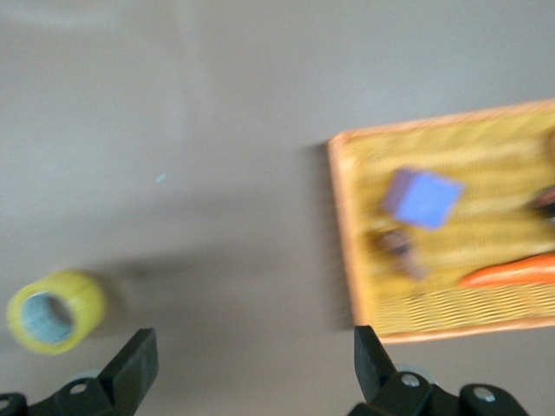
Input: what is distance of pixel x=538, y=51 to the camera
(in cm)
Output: Approximately 44.4 centimeters
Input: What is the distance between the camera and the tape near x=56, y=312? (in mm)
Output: Approximately 518 millimeters
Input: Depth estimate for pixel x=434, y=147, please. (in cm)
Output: Approximately 45.7 centimeters
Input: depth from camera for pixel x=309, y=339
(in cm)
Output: Approximately 51.7 centimeters
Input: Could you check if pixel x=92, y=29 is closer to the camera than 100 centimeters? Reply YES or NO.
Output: YES
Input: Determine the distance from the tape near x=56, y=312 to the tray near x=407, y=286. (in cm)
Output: Approximately 53.8 centimeters
